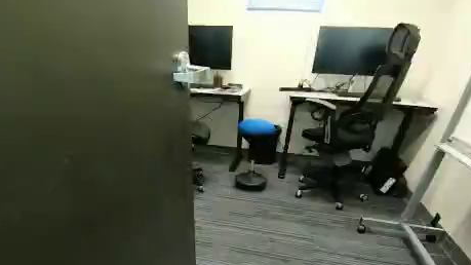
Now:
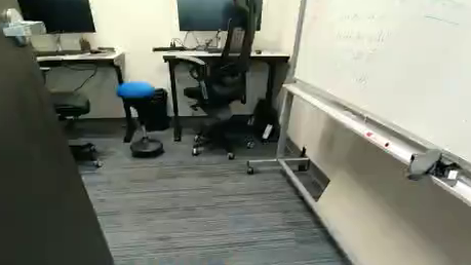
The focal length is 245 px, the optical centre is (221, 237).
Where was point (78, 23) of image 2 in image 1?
[218, 60]
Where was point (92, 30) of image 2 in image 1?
[228, 67]
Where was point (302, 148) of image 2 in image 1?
[434, 215]
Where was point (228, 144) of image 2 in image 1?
[337, 191]
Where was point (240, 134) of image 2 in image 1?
[353, 182]
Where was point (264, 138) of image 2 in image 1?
[381, 191]
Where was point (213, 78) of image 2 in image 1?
[341, 123]
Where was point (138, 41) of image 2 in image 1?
[267, 80]
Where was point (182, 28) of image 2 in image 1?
[315, 70]
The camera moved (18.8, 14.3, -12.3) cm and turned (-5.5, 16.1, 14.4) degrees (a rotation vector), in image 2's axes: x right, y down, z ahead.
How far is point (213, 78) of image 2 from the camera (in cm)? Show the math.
Match in image 1: (341, 123)
Lens distortion: small
With the camera's turn undone = (341, 123) rotated by (5.5, -16.1, -14.4) degrees = (236, 85)
Shift in x = 236 - 213 = 23 px
Pixels from centre = 236 - 221 = 15 px
Depth = (focal length × move right - pixels from centre × move ahead) / shift = (245 × 18.8 - 15 × (-12.3)) / 23 = (4606 - (-184.5)) / 23 = 4790.5 / 23 = 208.3 cm
